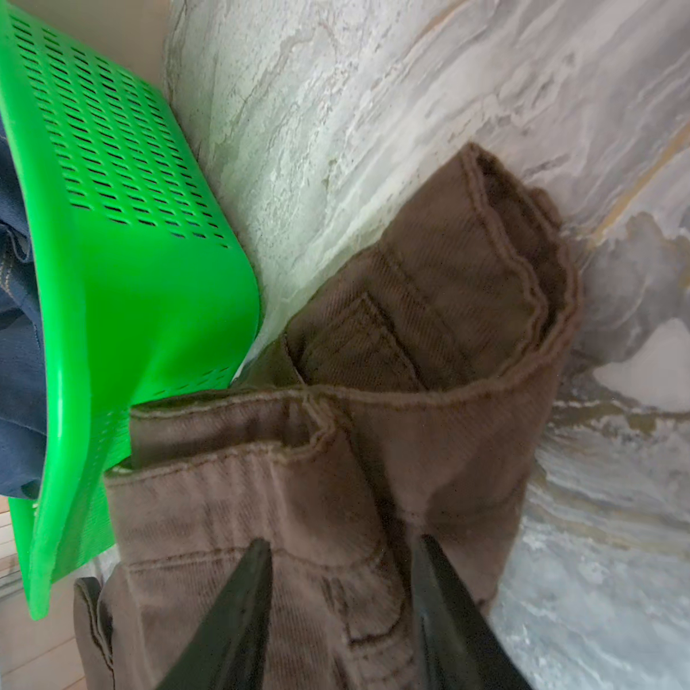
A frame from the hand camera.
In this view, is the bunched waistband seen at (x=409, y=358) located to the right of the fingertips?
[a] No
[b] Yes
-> b
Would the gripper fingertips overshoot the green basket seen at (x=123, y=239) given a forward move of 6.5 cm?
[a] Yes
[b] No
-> b
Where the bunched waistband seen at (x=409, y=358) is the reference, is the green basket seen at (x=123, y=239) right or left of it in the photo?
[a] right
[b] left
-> b
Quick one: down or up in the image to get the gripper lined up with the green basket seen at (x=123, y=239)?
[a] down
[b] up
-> b
